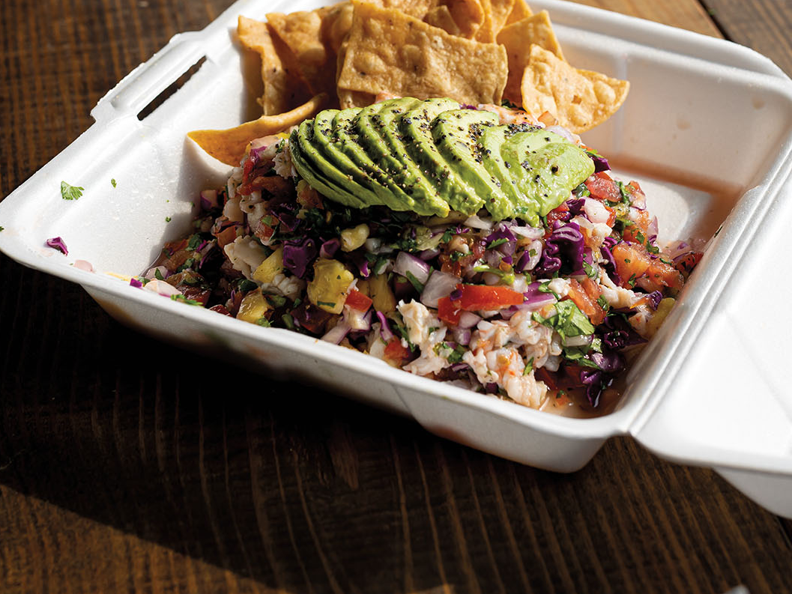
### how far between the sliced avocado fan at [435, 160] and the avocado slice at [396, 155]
1.5 centimetres.

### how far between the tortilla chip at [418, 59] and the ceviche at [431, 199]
11.5 centimetres.

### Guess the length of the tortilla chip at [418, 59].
6.2 centimetres.

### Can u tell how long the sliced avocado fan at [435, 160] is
10.2 centimetres.

